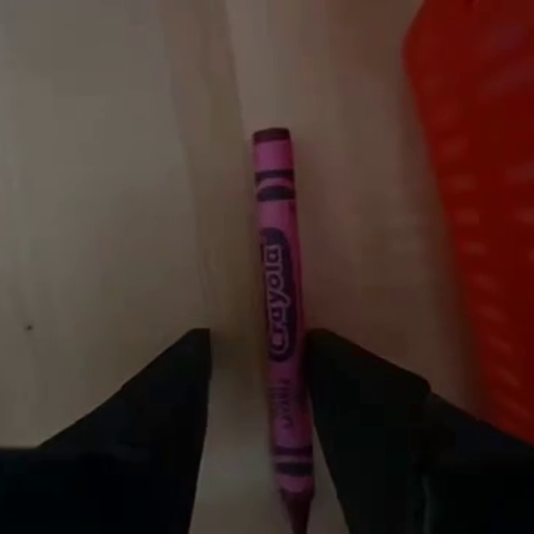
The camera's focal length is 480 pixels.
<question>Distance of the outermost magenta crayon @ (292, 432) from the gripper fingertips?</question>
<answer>approx 1.8 centimetres</answer>
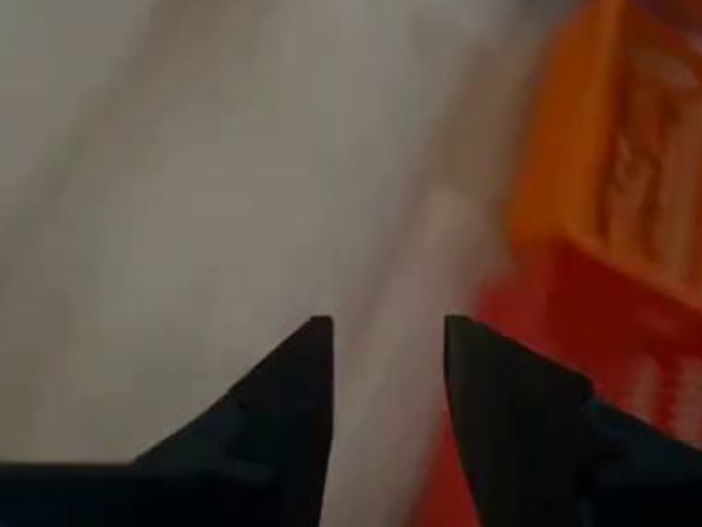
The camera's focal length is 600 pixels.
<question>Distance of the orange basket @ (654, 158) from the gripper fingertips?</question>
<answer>approx 27.0 centimetres</answer>
